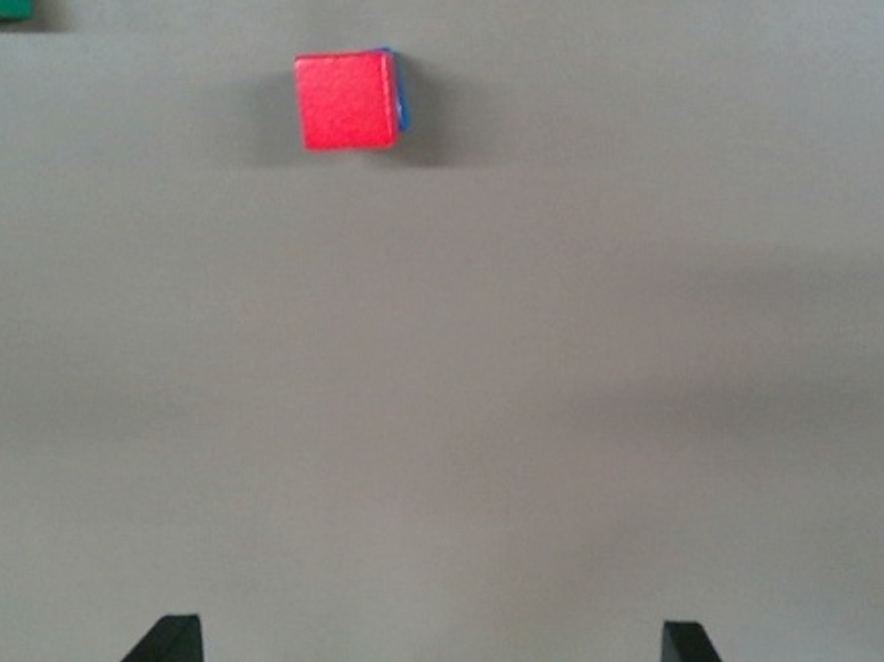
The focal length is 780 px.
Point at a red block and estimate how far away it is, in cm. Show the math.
Position in the image: (346, 89)
Endpoints: (298, 104), (397, 98)
Size in the image = sqrt((397 - 298)^2 + (104 - 98)^2) = 99 px
Actual size ≈ 5.3 cm
Distance = focal length * actual size / size in the image = 780 * 5.3 / 99 = 41.8 cm
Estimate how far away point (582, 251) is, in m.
0.553
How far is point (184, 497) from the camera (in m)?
0.604
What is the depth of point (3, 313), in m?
0.550
